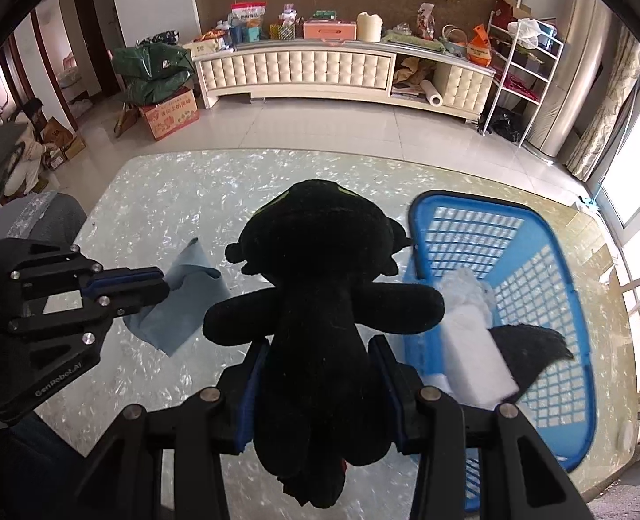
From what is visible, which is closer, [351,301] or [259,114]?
[351,301]

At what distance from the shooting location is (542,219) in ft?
0.689

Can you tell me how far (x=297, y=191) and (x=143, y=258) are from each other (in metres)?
0.339

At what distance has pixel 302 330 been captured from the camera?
8.7 centimetres

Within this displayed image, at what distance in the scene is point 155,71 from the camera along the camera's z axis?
1.058 meters

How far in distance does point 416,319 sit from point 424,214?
0.128 metres

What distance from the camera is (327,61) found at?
3.817 ft

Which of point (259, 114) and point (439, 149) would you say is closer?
point (439, 149)

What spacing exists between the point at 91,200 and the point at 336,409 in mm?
1635

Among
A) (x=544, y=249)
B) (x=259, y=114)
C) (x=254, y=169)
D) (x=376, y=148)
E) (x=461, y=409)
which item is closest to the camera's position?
(x=461, y=409)

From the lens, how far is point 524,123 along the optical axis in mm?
1198

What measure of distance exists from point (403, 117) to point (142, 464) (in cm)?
162.7

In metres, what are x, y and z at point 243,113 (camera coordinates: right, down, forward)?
(-0.440, -0.851, 1.361)

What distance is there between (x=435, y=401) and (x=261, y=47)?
159.6cm

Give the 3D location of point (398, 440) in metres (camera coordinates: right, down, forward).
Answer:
(0.022, 0.051, 0.062)

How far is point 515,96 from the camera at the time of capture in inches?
48.88

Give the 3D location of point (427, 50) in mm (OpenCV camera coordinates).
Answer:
(550, -1096, 1017)

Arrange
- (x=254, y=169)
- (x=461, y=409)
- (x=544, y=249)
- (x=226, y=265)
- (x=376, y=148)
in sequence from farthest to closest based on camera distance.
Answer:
1. (x=376, y=148)
2. (x=254, y=169)
3. (x=226, y=265)
4. (x=544, y=249)
5. (x=461, y=409)

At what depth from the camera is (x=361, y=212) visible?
0.089 m

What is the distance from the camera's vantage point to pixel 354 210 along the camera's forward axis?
0.089m

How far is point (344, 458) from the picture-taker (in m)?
0.075

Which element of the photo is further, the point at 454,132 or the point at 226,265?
the point at 454,132

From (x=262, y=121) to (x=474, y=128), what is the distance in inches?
49.10
